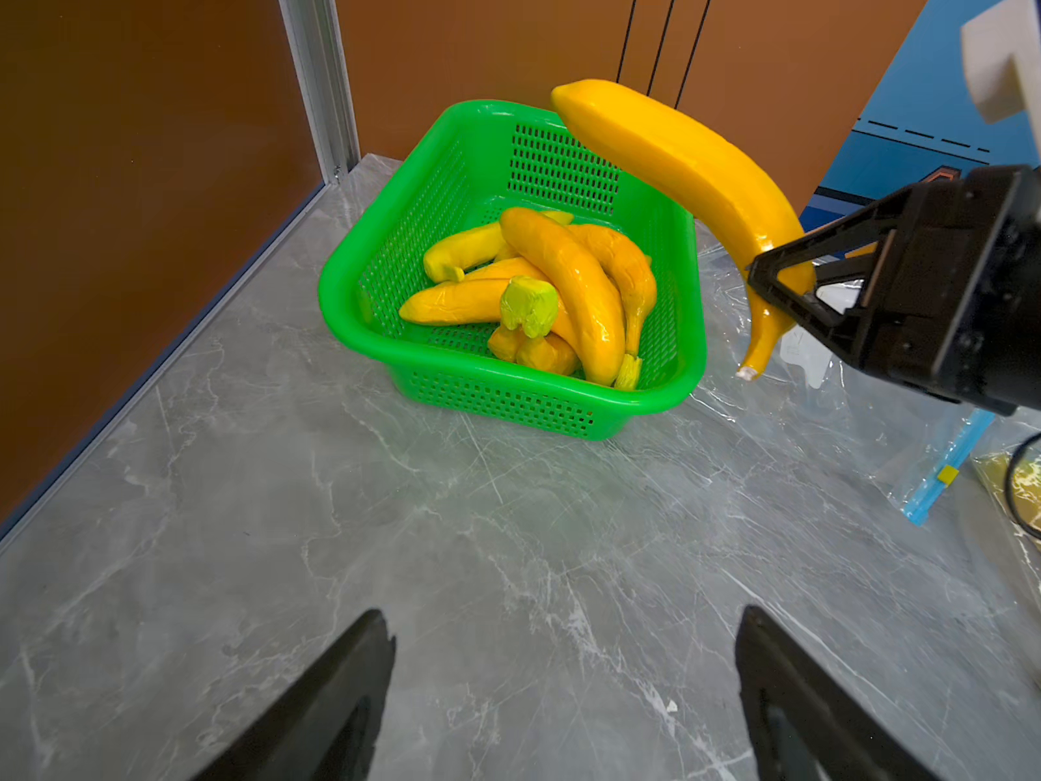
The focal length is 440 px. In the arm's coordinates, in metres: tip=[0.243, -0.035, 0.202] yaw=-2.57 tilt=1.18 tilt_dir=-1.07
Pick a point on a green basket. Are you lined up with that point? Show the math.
Green basket: at (508, 407)
Going straight down, the gripper lands at: (501, 720)
Offset right in the picture ≈ -0.014 m
Offset up in the picture ≈ 0.172 m
Picture right, in the arm's axes = (cos(yaw), sin(yaw)) = (cos(-2.57), sin(-2.57)) = (-0.841, -0.541)
Picture up, in the arm's axes = (-sin(yaw), cos(yaw)) = (0.541, -0.841)
Move = offset right × picture right + offset up × picture up = -0.014 × (-0.841, -0.541) + 0.172 × (0.541, -0.841) = (0.105, -0.137) m
Goal = tip + move = (0.243, -0.035) + (0.105, -0.137) = (0.348, -0.172) m
Length of the move = √(0.105² + (-0.137)²) = 0.173 m
Lined up (within 0.02 m)? 0.173 ≥ 0.02, so no
